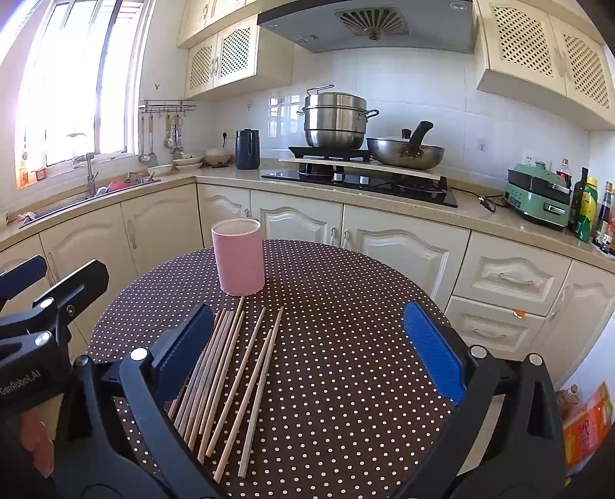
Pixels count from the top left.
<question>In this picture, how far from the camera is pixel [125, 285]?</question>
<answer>84.6 cm</answer>
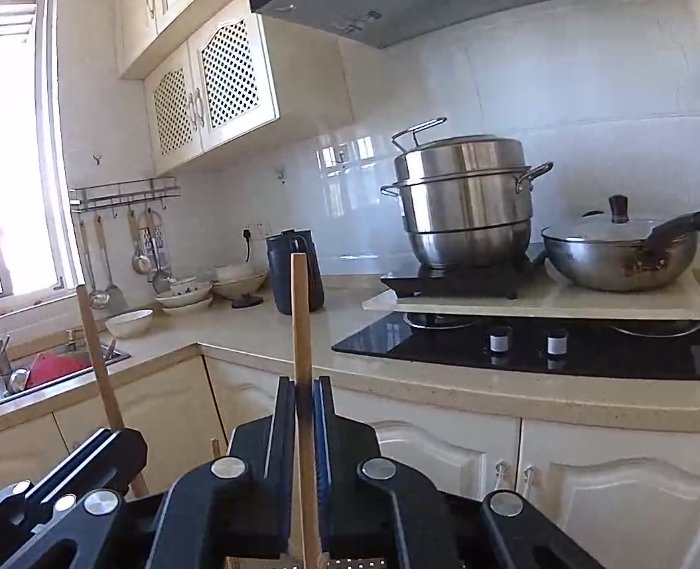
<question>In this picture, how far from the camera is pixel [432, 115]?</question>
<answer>107.3 cm</answer>
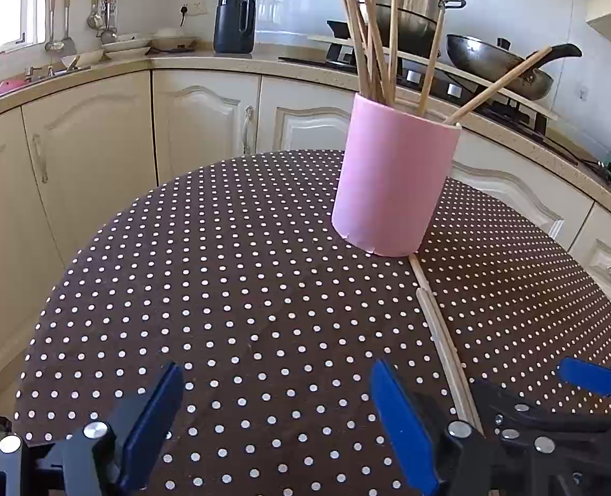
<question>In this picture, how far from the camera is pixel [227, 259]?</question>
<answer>21.3 cm</answer>
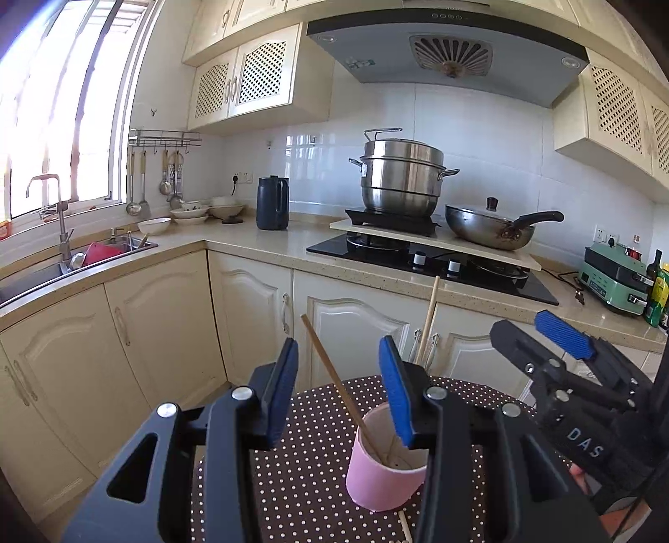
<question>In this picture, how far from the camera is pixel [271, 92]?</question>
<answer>81.4 cm</answer>
